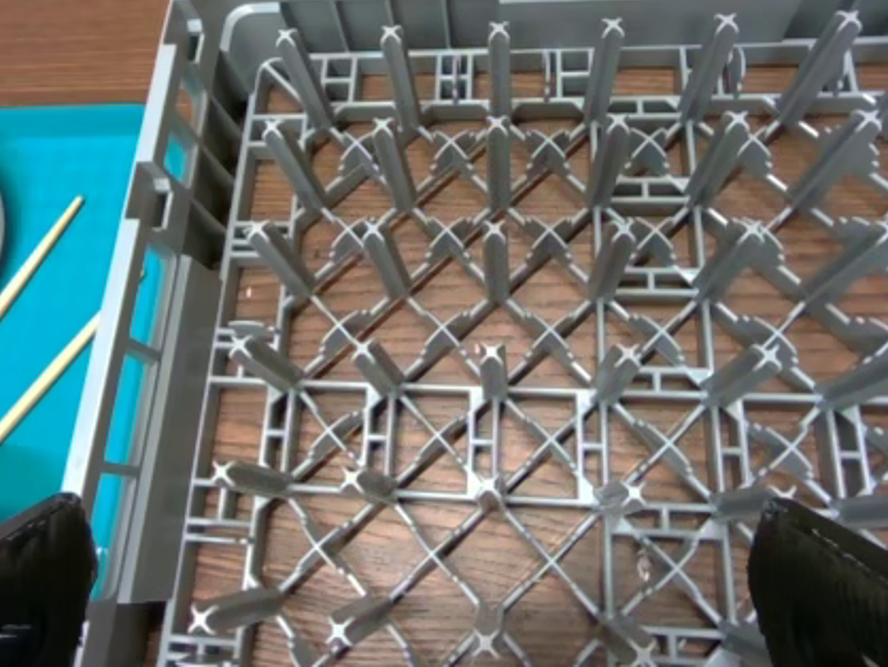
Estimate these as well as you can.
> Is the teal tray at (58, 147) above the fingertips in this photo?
Yes.
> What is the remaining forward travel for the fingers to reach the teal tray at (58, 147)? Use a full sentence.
The forward distance from the fingertips along the approach axis to the teal tray at (58, 147) is 0.37 metres.
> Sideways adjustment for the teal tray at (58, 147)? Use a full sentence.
The left/right displacement of the teal tray at (58, 147) relative to the tool tip is 0.24 metres left.
